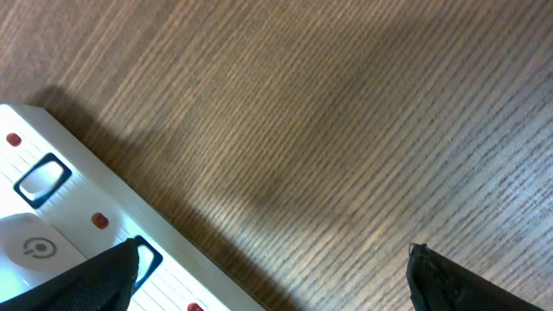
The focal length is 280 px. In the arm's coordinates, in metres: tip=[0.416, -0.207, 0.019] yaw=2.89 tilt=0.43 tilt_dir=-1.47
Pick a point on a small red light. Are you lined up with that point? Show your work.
Small red light: at (14, 139)
Spot straight below the gripper: (284, 232)
Error right in the picture ≈ -0.117 m
Error up in the picture ≈ 0.040 m
Picture right, in the arm's axes = (cos(yaw), sin(yaw)) = (cos(2.89), sin(2.89)) = (-0.969, 0.249)
Picture up, in the arm's axes = (-sin(yaw), cos(yaw)) = (-0.249, -0.969)
Move = error right × picture right + error up × picture up = -0.117 × (-0.969, 0.249) + 0.040 × (-0.249, -0.969) = (0.103, -0.068) m
New position = tip + move = (0.416, -0.207) + (0.103, -0.068) = (0.519, -0.275) m
Distance to move = √(0.103² + (-0.068)²) = 0.123 m
Lined up (within 0.02 m)? 0.123 ≥ 0.02, so no
